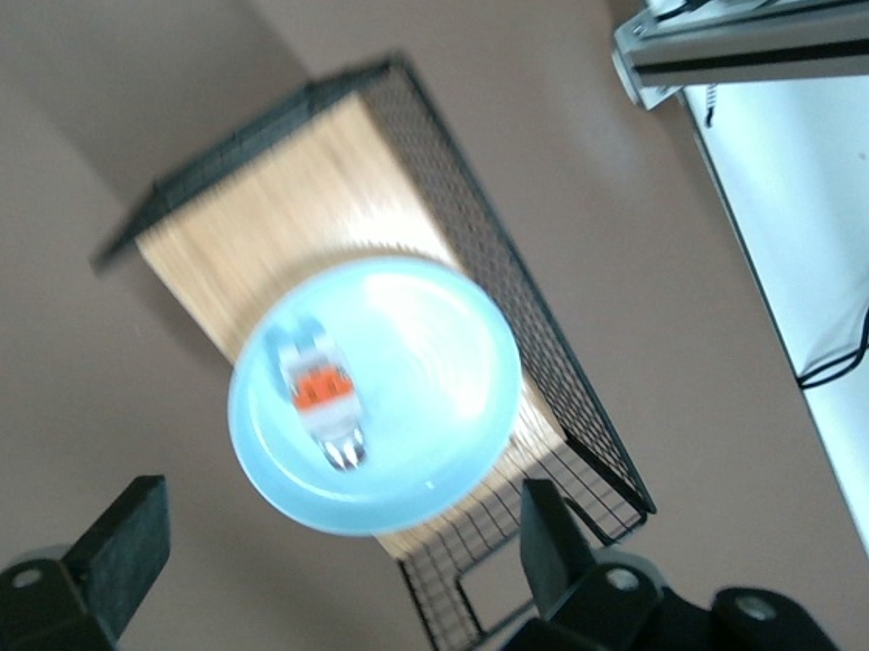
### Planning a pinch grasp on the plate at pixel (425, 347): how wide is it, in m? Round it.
Approximately 0.18m.

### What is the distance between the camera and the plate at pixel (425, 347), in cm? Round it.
39cm from the camera.

